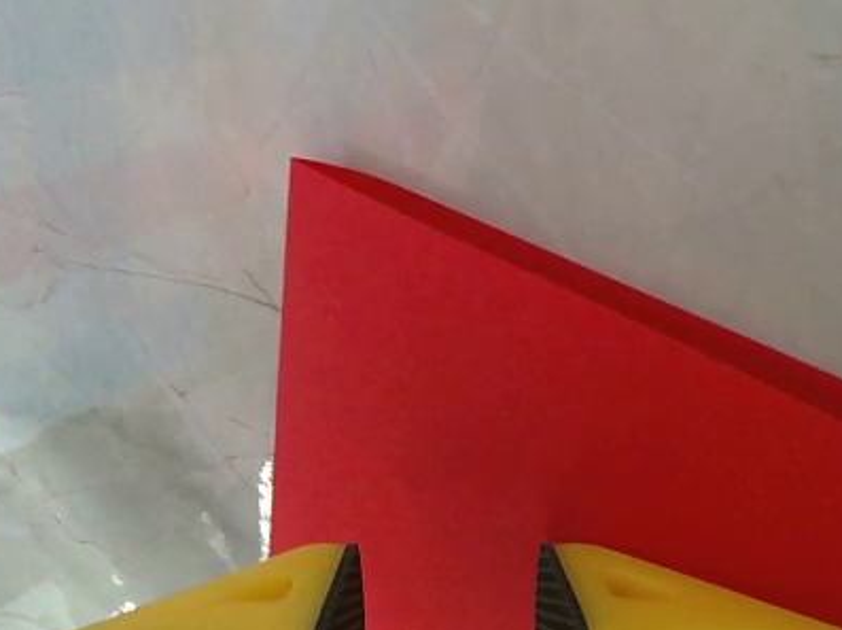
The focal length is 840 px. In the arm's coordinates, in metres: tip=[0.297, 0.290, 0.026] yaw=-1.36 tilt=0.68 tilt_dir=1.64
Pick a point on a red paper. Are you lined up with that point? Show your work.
Red paper: at (490, 401)
Going straight down, the gripper lands at: (501, 539)
Offset right in the picture: about -0.002 m
Offset up in the picture: about 0.018 m
Picture right, in the arm's axes = (cos(yaw), sin(yaw)) = (cos(-1.36), sin(-1.36)) = (0.209, -0.978)
Picture up, in the arm's axes = (-sin(yaw), cos(yaw)) = (0.978, 0.209)
Move = offset right * picture right + offset up * picture up = -0.002 * (0.209, -0.978) + 0.018 * (0.978, 0.209) = (0.017, 0.006) m
New position = tip + move = (0.297, 0.290) + (0.017, 0.006) = (0.314, 0.296) m
Length of the move = sqrt(0.017^2 + 0.006^2) = 0.018 m
Lined up (within 0.02 m)? 0.018 < 0.02, so yes
